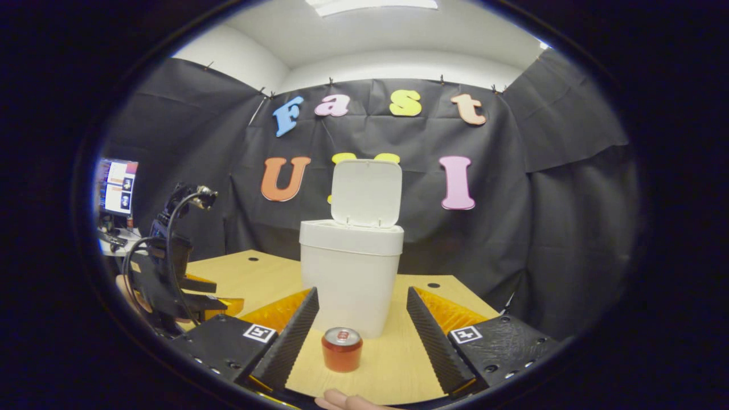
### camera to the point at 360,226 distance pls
Roughly 50.2 centimetres

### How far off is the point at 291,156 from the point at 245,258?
Roughly 70.8 centimetres

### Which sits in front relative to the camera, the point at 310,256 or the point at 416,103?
The point at 310,256

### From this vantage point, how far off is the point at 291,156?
Roughly 97.2 centimetres

